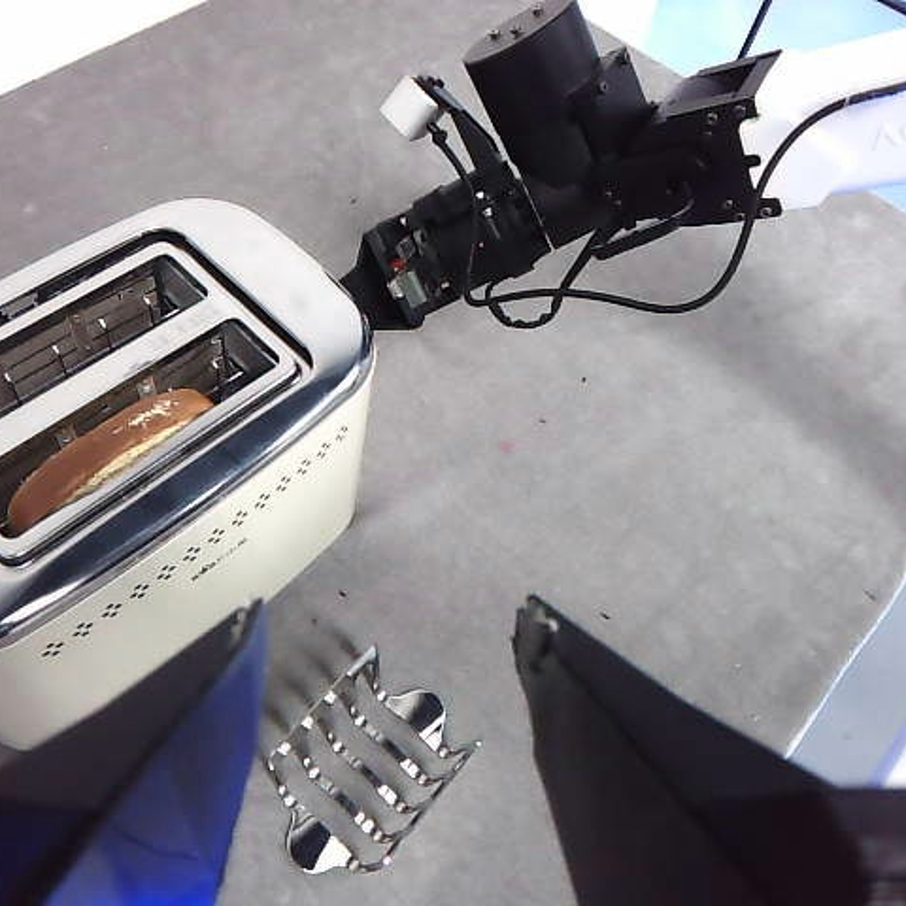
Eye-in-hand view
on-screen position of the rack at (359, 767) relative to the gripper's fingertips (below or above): below
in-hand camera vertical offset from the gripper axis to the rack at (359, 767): 260 mm down
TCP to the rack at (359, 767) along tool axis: 273 mm
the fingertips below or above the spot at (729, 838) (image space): above
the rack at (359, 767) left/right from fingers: 19 mm to the left
